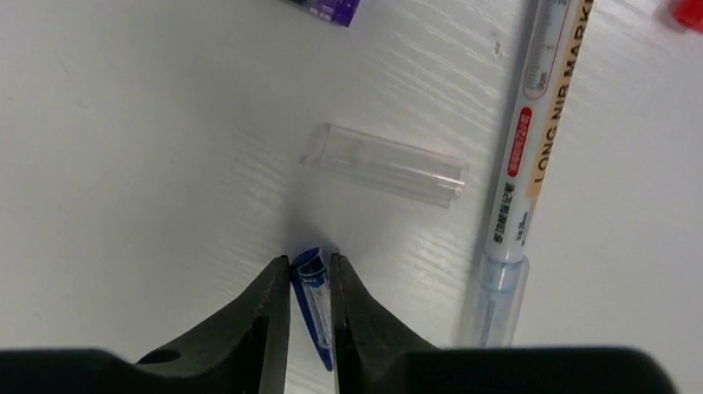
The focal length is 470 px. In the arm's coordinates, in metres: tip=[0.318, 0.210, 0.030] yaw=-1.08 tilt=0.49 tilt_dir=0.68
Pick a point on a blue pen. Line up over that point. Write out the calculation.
Blue pen: pixel (310, 283)
Where the gripper would land: (310, 265)
Gap right in the image: about -0.001 m
Gap up in the image: about -0.005 m
Image right, in the arm's axes = (cos(yaw), sin(yaw)) = (cos(-1.08), sin(-1.08)) = (0.471, -0.882)
Image up, in the arm's axes = (-sin(yaw), cos(yaw)) = (0.882, 0.471)
Move = gap right * image right + gap up * image up = -0.001 * (0.471, -0.882) + (-0.005) * (0.882, 0.471) = (-0.005, -0.001) m
New position = tip + move = (0.318, 0.210) + (-0.005, -0.001) = (0.313, 0.209) m
Distance to move = sqrt((-0.005)^2 + (-0.001)^2) = 0.005 m
Lined up already (within 0.02 m)? 0.005 < 0.02, so yes
